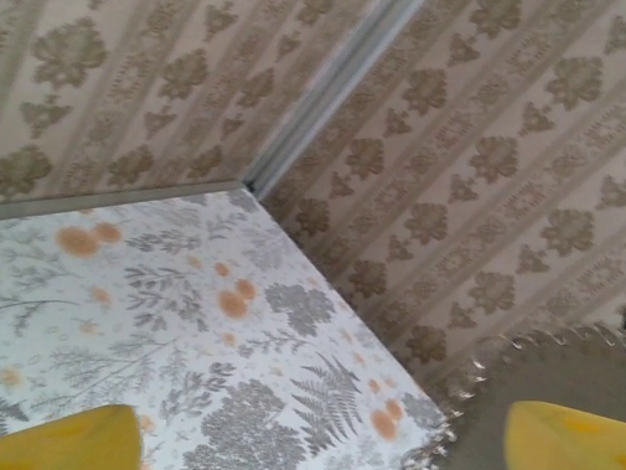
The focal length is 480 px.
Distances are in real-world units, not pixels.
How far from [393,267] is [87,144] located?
18.82 inches

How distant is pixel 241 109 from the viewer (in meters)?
0.67

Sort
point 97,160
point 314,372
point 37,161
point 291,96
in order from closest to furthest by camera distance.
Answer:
point 37,161 < point 97,160 < point 314,372 < point 291,96

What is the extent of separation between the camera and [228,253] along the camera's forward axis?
2.087ft

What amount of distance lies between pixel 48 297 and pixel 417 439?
0.46 metres

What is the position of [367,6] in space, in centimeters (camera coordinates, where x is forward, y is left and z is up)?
(68.9, -7.7, 32.2)

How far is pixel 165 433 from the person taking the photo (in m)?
0.40

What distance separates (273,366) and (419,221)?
33.9cm

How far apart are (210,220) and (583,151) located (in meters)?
0.50

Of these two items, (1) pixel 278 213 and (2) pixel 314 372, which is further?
(1) pixel 278 213

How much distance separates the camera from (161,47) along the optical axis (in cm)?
47.7

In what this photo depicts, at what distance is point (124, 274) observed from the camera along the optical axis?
1.626 feet

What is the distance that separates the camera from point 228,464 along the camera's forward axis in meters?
0.42

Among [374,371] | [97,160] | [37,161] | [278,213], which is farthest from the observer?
[278,213]

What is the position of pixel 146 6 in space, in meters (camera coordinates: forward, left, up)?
(0.428, 0.146, 0.201)

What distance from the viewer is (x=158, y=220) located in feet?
1.93

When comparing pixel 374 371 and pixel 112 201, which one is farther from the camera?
pixel 374 371

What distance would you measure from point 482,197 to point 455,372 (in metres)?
0.28

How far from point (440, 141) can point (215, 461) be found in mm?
527

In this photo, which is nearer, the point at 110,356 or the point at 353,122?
the point at 110,356

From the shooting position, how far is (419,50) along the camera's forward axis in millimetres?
708

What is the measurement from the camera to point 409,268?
765mm

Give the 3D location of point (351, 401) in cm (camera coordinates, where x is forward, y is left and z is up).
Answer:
(58.3, -4.7, -20.3)
